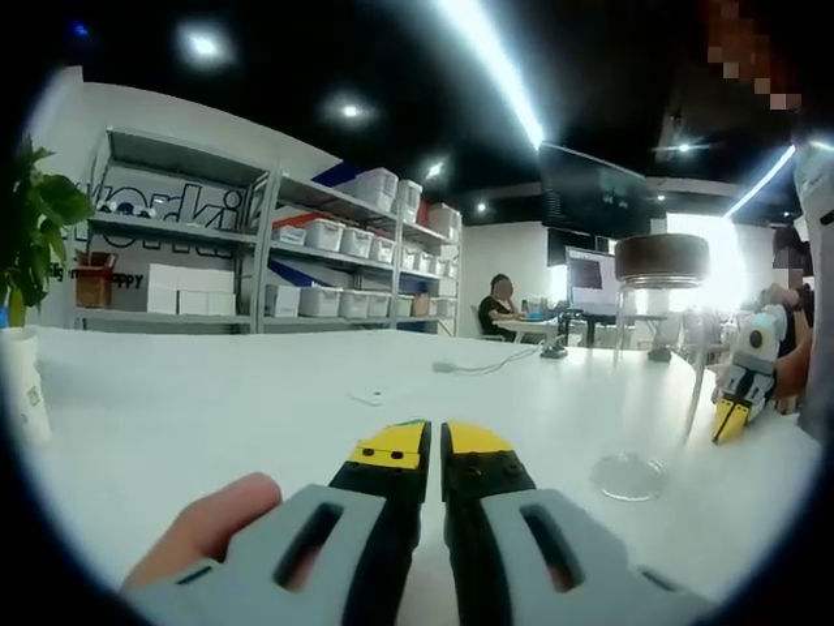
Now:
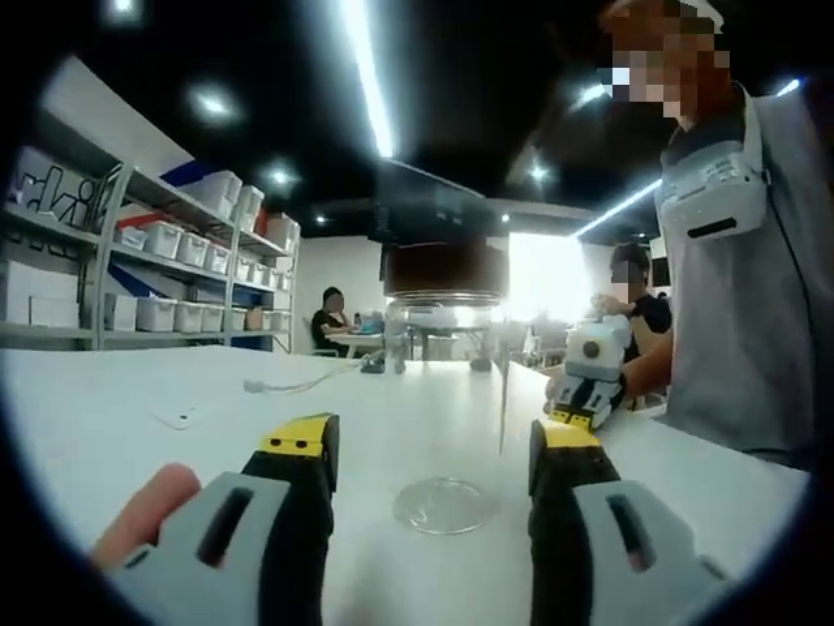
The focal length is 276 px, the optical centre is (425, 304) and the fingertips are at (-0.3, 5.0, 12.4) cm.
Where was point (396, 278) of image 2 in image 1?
[623, 262]
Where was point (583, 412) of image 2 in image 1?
[744, 402]
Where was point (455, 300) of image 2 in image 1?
[671, 283]
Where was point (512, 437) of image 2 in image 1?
[699, 419]
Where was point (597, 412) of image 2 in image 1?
[754, 404]
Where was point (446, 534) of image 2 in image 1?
[631, 499]
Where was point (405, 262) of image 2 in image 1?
[633, 246]
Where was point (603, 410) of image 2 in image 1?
[759, 403]
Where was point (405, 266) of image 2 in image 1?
[632, 250]
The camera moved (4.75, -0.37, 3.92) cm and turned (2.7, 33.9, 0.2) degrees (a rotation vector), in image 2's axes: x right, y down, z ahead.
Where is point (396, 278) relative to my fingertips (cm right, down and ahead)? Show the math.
In image 1: (623, 262)
Lens distortion: too large to triangulate
Depth ≈ 15.3 cm
Right of the camera = (x − centre x) × depth ÷ focal length = (396 − 425) × 15.3 ÷ 276 = -1.6 cm
Down from the camera = (y − centre y) × depth ÷ focal length = (278 − 304) × 15.3 ÷ 276 = -1.4 cm
Offset = (right, down, depth) − fingertips = (-1.6, -1.4, 15.3) − (-0.3, 5.0, 12.4) = (-1.3, -6.4, 2.9) cm
Is that point where the fingertips would close? no
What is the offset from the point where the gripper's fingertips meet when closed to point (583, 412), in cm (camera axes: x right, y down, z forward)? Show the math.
In image 1: (744, 402)
Lens distortion: too large to triangulate
Depth ≈ 25.9 cm
Right of the camera ≈ 18.0 cm
Down from the camera ≈ 12.3 cm
Offset = (right, down, depth) − fingertips = (18.0, 12.3, 25.9) − (-0.3, 5.0, 12.4) = (18.3, 7.3, 13.5) cm
Is that point where the fingertips would close? no
